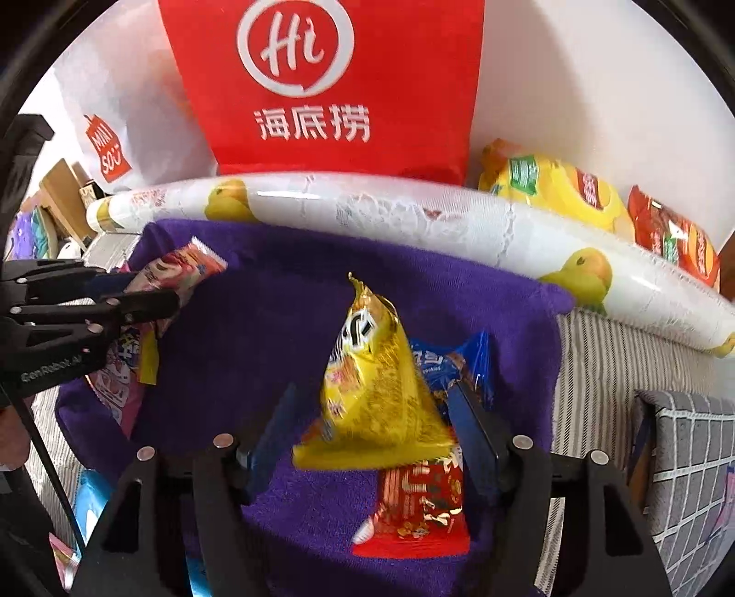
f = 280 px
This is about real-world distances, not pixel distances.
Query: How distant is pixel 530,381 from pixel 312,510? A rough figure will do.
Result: ~13 cm
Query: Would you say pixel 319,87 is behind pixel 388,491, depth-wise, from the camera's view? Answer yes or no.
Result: Yes
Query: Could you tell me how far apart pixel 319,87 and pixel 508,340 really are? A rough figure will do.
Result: ~19 cm
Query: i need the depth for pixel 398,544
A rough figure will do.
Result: ~10 cm
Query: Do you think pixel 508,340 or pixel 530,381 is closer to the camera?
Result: Pixel 530,381
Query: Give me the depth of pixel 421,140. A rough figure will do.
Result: ~15 cm
